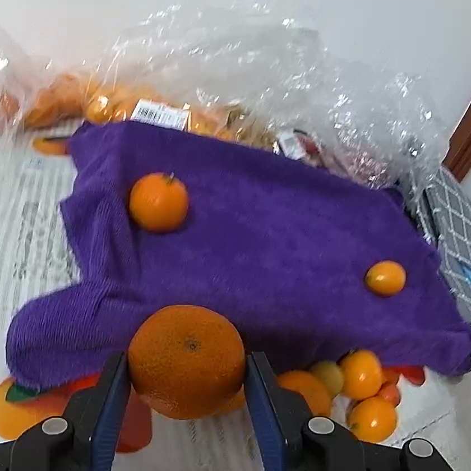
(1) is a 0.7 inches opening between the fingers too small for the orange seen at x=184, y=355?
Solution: yes
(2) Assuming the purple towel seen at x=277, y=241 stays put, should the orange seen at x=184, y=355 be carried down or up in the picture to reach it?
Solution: up
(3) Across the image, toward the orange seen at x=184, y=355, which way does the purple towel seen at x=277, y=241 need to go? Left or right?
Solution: left
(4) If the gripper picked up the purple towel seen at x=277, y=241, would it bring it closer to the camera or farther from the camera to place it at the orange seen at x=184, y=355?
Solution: closer
